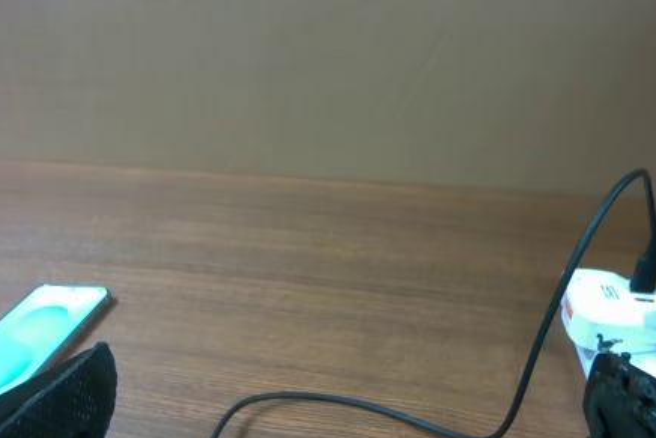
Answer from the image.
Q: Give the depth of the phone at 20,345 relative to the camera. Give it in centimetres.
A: Approx. 35.3 cm
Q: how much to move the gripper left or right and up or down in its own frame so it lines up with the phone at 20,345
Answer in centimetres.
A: 24.3 cm to the left, 17.5 cm down
